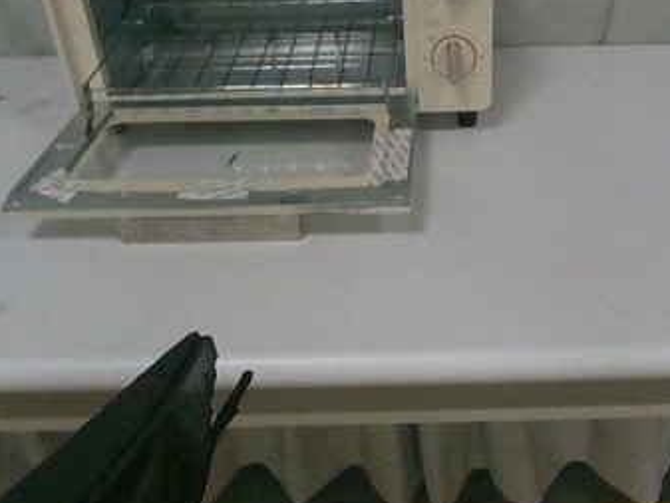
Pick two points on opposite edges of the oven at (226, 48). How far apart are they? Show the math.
True size ≈ 35.1 cm
Endpoints: (58, 48), (492, 48)
Apparent size = 492 − 58 = 434 px
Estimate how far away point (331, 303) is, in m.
0.500
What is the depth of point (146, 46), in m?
0.745
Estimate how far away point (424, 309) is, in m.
0.496
